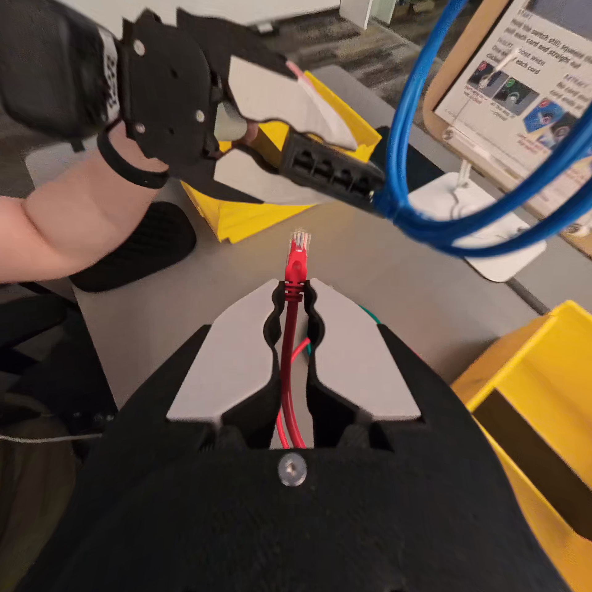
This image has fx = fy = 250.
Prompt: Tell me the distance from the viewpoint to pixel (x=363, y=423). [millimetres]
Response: 64 mm

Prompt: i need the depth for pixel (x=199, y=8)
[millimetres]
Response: 2017 mm

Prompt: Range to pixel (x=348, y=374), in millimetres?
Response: 75 mm

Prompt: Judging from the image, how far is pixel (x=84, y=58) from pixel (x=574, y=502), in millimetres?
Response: 498 mm

